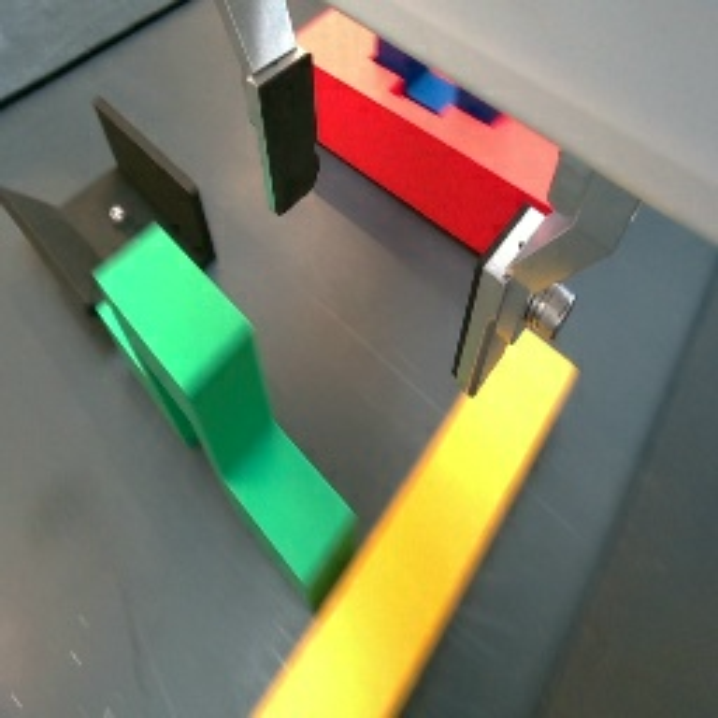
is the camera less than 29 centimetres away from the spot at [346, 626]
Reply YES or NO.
YES

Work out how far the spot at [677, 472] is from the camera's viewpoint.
21.5 centimetres

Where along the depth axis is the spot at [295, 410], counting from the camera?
26.0 centimetres

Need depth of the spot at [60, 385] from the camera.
27.0 centimetres

